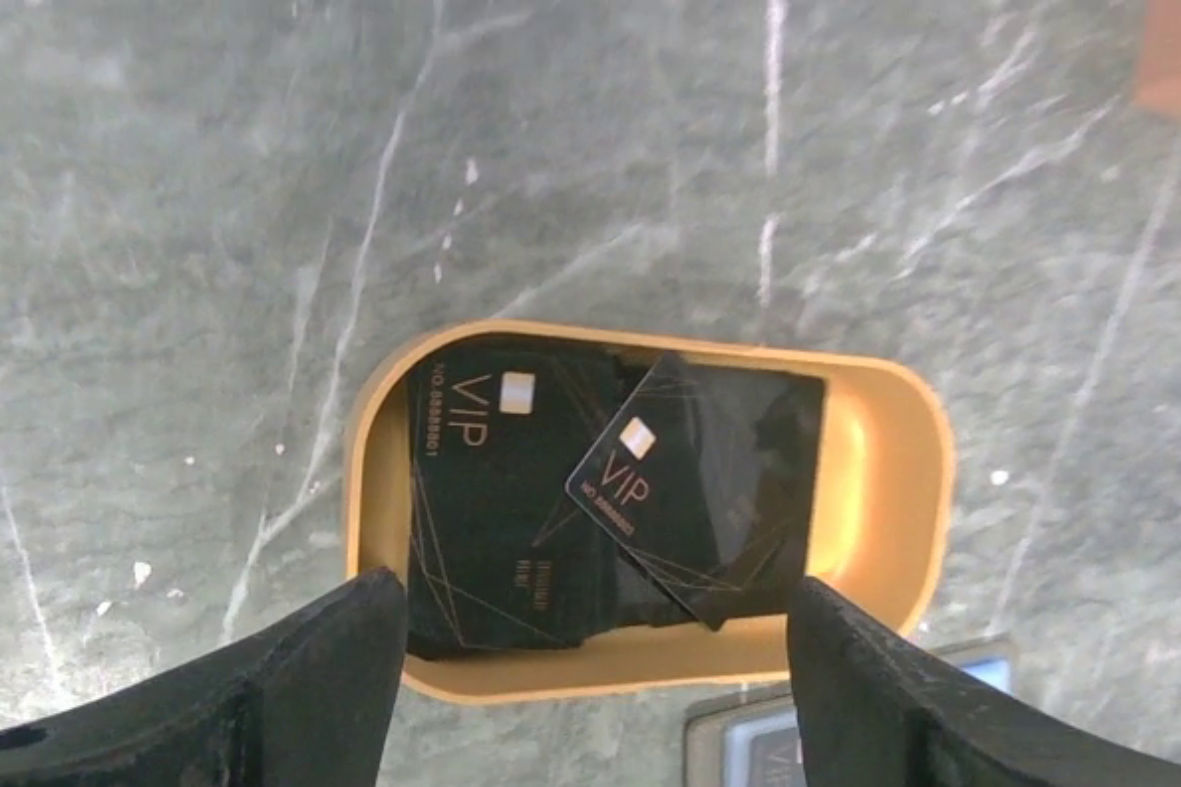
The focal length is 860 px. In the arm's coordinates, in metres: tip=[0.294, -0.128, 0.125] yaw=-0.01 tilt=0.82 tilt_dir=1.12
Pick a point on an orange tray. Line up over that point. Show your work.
Orange tray: pixel (887, 442)
Spot straight below the gripper: (466, 491)
Offset right in the picture ≈ 0.151 m
Offset up in the picture ≈ 0.007 m
Picture right, in the arm's axes = (cos(yaw), sin(yaw)) = (cos(-0.01), sin(-0.01)) = (1.000, -0.010)
Picture up, in the arm's axes = (-sin(yaw), cos(yaw)) = (0.010, 1.000)
Move = offset right * picture right + offset up * picture up = 0.151 * (1.000, -0.010) + 0.007 * (0.010, 1.000) = (0.151, 0.005) m
Goal = tip + move = (0.294, -0.128) + (0.151, 0.005) = (0.445, -0.123) m
Length of the move = sqrt(0.151^2 + 0.005^2) = 0.151 m
Lined up before the move (within 0.02 m)? 0.151 >= 0.02, so no
